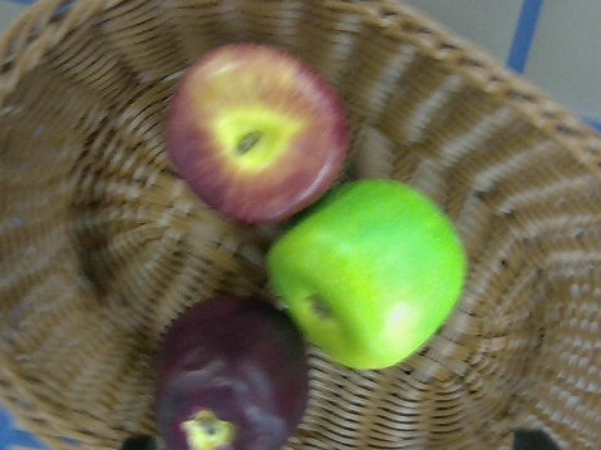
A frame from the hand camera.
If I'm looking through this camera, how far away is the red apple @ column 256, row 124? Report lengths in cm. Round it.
22 centimetres
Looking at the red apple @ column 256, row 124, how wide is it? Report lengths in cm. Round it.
7 centimetres
